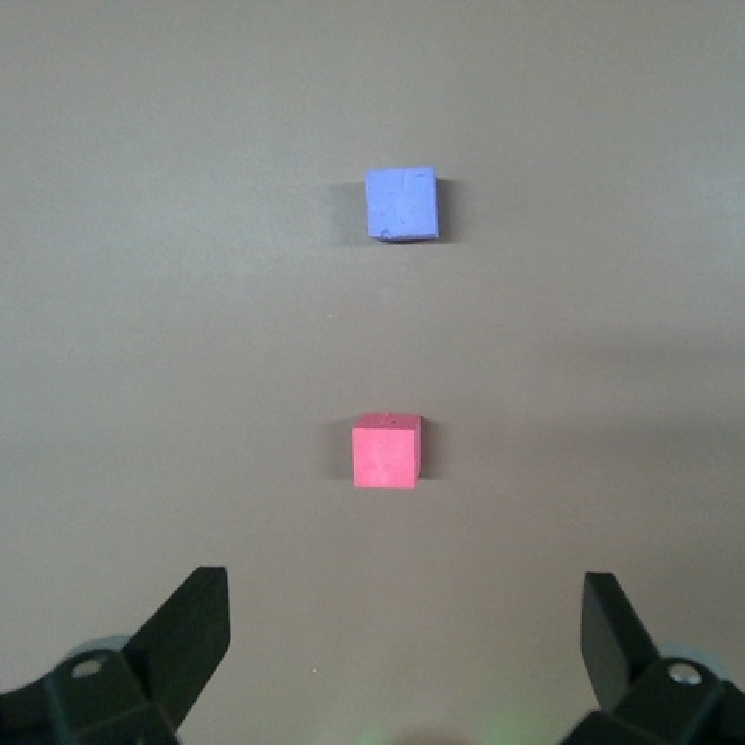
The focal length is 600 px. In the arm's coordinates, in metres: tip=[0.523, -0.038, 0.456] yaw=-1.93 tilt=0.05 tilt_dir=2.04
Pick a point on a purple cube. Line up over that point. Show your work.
Purple cube: pixel (401, 207)
Spot straight below the gripper: (450, 382)
Gap right in the picture: about -0.041 m
Gap up in the picture: about 0.168 m
Picture right, in the arm's axes = (cos(yaw), sin(yaw)) = (cos(-1.93), sin(-1.93)) = (-0.352, -0.936)
Picture up, in the arm's axes = (-sin(yaw), cos(yaw)) = (0.936, -0.352)
Move = gap right * picture right + gap up * picture up = -0.041 * (-0.352, -0.936) + 0.168 * (0.936, -0.352) = (0.172, -0.021) m
Goal = tip + move = (0.523, -0.038) + (0.172, -0.021) = (0.695, -0.059) m
Distance to move = sqrt(0.172^2 + (-0.021)^2) = 0.173 m
Lined up already (within 0.02 m)? 0.173 >= 0.02, so no
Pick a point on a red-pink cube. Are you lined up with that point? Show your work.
Red-pink cube: pixel (387, 452)
Spot straight below the gripper: (450, 382)
Gap right in the picture: about -0.060 m
Gap up in the picture: about -0.059 m
Picture right, in the arm's axes = (cos(yaw), sin(yaw)) = (cos(-1.93), sin(-1.93)) = (-0.352, -0.936)
Picture up, in the arm's axes = (-sin(yaw), cos(yaw)) = (0.936, -0.352)
Move = gap right * picture right + gap up * picture up = -0.060 * (-0.352, -0.936) + (-0.059) * (0.936, -0.352) = (-0.034, 0.077) m
Goal = tip + move = (0.523, -0.038) + (-0.034, 0.077) = (0.489, 0.039) m
Distance to move = sqrt((-0.034)^2 + 0.077^2) = 0.084 m
Lined up (within 0.02 m)? 0.084 >= 0.02, so no
